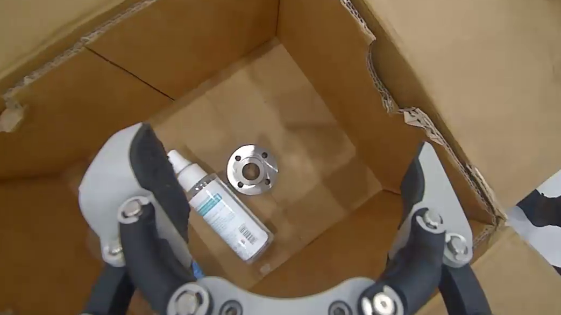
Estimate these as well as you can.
Wider than 8.4 centimetres? I mean the round metal flange. Yes or no?
No.
what depth is the box at
A rough figure will do.
I'd say 28 centimetres.
What's the range from the camera to the round metal flange? A rough figure will do.
Around 29 centimetres.
